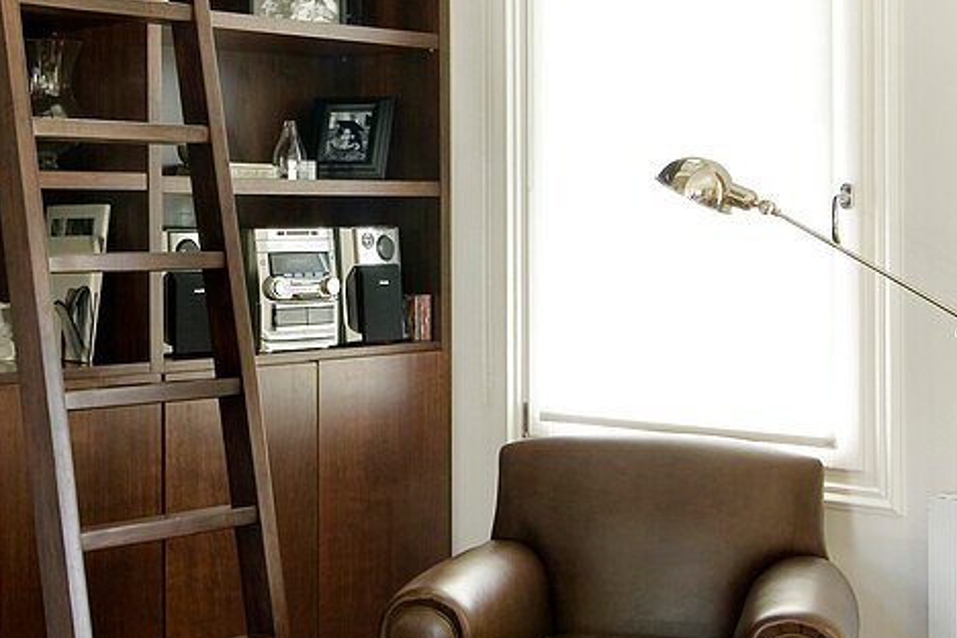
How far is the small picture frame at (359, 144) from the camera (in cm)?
440.6
